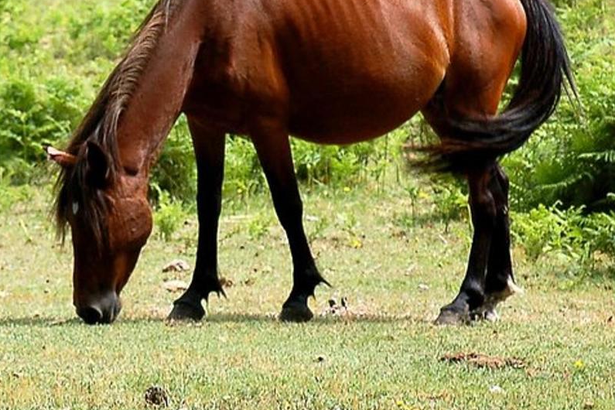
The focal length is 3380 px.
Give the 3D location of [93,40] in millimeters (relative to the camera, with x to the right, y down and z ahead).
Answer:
(-2526, -1945, 39936)

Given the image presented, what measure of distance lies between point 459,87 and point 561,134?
24.4 ft

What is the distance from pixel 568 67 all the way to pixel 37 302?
378cm

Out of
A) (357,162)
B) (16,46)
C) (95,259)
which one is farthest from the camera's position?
(16,46)

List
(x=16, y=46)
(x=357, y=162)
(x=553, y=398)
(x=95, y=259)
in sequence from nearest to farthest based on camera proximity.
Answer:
(x=553, y=398) → (x=95, y=259) → (x=357, y=162) → (x=16, y=46)

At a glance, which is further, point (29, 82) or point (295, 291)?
point (29, 82)

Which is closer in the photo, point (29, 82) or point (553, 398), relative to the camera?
point (553, 398)

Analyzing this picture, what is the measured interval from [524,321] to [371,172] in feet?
36.6

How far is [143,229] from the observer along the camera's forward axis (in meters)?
19.2

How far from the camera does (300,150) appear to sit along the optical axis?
3042 cm

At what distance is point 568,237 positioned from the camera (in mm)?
24562

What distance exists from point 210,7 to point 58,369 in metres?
4.04

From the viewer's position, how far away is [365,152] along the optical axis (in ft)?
103

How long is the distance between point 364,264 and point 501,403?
33.9 ft

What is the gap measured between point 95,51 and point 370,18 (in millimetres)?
19885

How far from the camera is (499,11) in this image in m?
20.6

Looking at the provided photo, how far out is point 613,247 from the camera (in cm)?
2400

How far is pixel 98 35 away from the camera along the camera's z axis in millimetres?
39685

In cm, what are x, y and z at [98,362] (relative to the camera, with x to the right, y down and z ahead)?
(-101, 76, 1636)

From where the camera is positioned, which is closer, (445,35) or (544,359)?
(544,359)

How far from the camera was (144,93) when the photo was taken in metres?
19.3

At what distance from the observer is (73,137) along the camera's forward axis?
1940cm

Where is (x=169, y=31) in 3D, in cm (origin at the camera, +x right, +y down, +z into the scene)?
(-79, -100, 1942)
